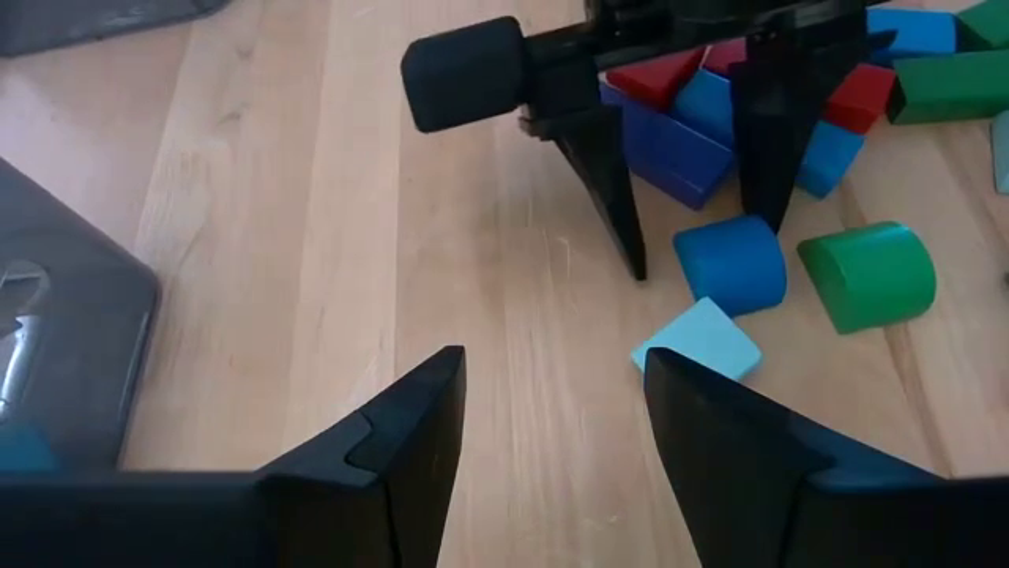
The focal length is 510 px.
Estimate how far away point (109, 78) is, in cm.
31.3
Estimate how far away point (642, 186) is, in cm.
22.7
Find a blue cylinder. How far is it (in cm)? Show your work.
Position in the image: (730, 250)
Edges: (720, 221), (744, 313)
Span in the image = sqrt((744 - 720)^2 + (313 - 221)^2) = 95 px
Physical span ≈ 3.6 cm
Distance = focal length * physical span / span in the image = 510 * 3.6 / 95 = 19.3 cm
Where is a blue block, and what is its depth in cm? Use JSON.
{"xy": [702, 333], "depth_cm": 18.1}
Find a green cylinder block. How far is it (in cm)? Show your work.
Position in the image: (871, 269)
Edges: (859, 229), (881, 324)
Span in the image = sqrt((881 - 859)^2 + (324 - 229)^2) = 98 px
Physical span ≈ 3.6 cm
Distance = focal length * physical span / span in the image = 510 * 3.6 / 98 = 18.7 cm
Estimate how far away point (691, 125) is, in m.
0.22
